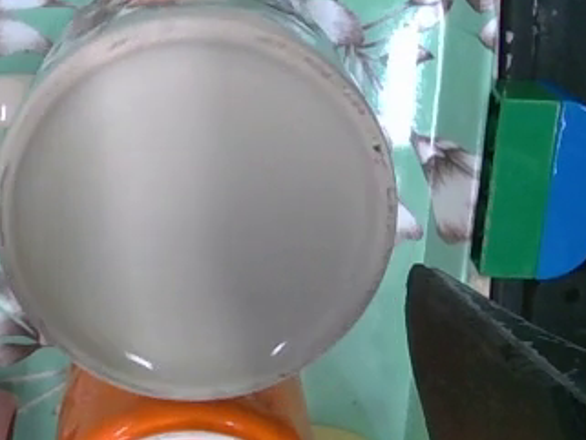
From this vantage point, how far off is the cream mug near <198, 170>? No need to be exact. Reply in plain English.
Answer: 14cm, roughly.
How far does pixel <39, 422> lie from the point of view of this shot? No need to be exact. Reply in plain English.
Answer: It's about 31cm away.
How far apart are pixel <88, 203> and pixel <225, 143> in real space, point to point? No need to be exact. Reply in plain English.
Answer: Around 3cm, point to point.
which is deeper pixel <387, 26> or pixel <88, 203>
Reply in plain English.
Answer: My answer is pixel <387, 26>.
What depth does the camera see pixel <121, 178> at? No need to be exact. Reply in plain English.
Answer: Roughly 14cm from the viewpoint.
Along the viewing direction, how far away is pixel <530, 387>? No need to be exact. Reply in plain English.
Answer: About 10cm.
